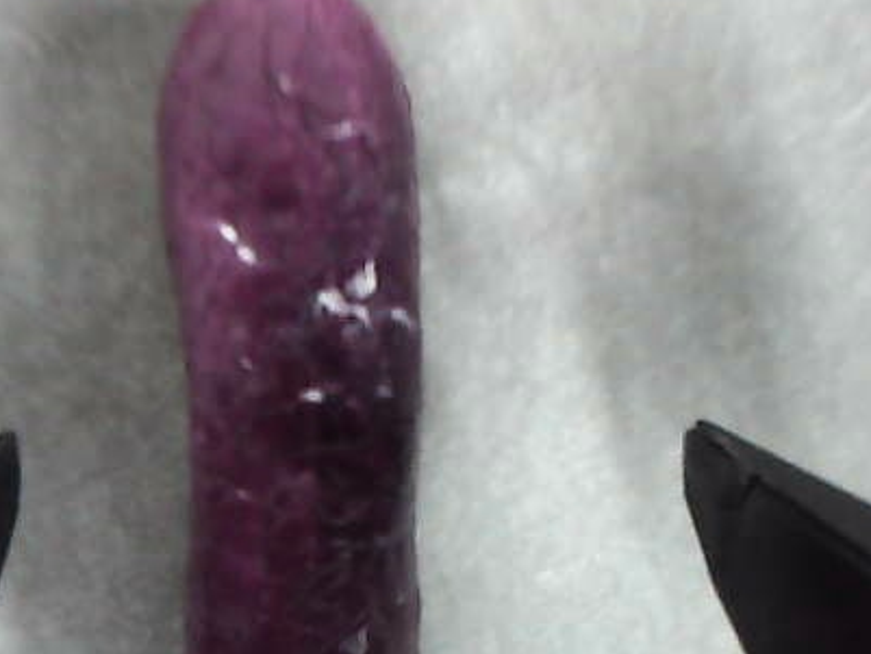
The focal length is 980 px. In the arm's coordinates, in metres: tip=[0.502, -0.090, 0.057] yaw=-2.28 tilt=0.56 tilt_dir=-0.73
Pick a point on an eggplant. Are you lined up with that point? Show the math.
Eggplant: at (298, 392)
Where the gripper would land: (354, 459)
Offset right in the image: about -0.008 m
Offset up in the image: about 0.009 m
Image right, in the arm's axes = (cos(yaw), sin(yaw)) = (cos(-2.28), sin(-2.28)) = (-0.651, -0.759)
Image up, in the arm's axes = (-sin(yaw), cos(yaw)) = (0.759, -0.651)
Move = offset right * image right + offset up * image up = -0.008 * (-0.651, -0.759) + 0.009 * (0.759, -0.651) = (0.012, 0.000) m
Target = tip + move = (0.502, -0.090) + (0.012, 0.000) = (0.514, -0.090) m
Length of the move = sqrt(0.012^2 + 0.000^2) = 0.012 m
Lined up (within 0.02 m)? 0.012 < 0.02, so yes
